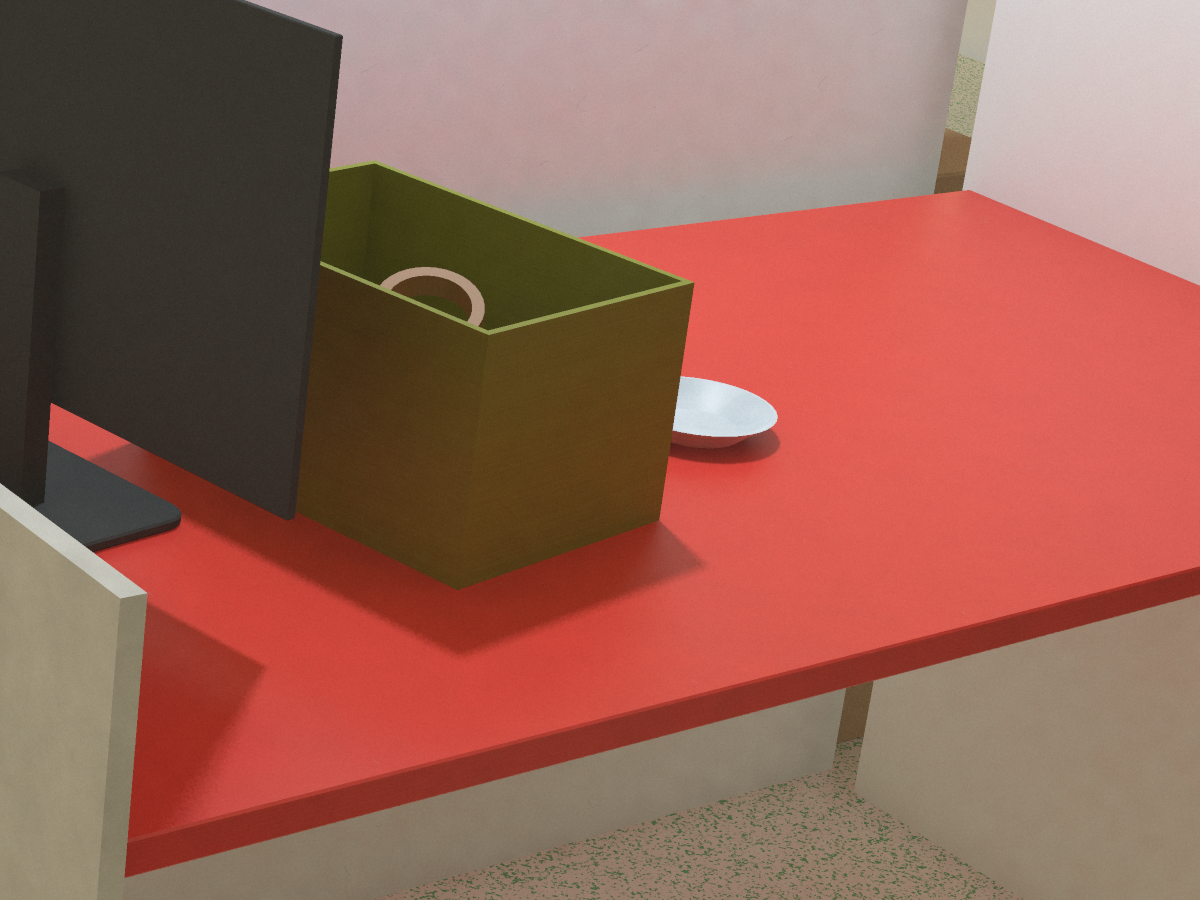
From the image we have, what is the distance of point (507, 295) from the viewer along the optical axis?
8.708 feet

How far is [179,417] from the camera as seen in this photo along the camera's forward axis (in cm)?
230.9

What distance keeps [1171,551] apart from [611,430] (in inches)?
21.68

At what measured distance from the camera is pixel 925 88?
373.3cm

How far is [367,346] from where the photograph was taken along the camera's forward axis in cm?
241.9

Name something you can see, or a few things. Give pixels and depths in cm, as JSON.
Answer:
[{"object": "monitor", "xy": [159, 247], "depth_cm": 228.5}]

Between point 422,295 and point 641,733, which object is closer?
point 641,733

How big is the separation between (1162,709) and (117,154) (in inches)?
69.79

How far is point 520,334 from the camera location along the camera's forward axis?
236.1 cm

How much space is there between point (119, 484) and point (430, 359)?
0.31m

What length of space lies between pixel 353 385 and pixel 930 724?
65.74 inches

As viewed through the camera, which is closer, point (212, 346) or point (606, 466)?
point (212, 346)

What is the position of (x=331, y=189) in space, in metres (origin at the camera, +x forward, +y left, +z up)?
(2.695, 0.243, 0.235)

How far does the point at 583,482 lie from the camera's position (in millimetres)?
2494

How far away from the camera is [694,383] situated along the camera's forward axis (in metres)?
2.88

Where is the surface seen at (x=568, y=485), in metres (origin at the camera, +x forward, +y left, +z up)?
(2.479, 0.026, -0.030)

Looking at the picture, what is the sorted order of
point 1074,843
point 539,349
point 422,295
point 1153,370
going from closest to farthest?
1. point 539,349
2. point 422,295
3. point 1153,370
4. point 1074,843

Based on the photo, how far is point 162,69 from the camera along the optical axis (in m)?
2.24
